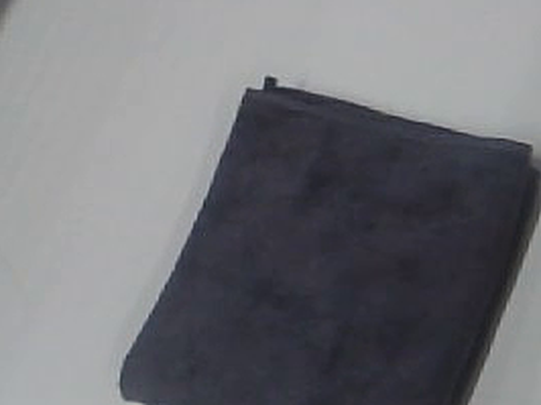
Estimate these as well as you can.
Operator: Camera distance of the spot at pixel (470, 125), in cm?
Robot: 47.3 cm
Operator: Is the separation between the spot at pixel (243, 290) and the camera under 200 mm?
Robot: no
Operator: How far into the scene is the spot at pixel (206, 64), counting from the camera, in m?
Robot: 0.544 m
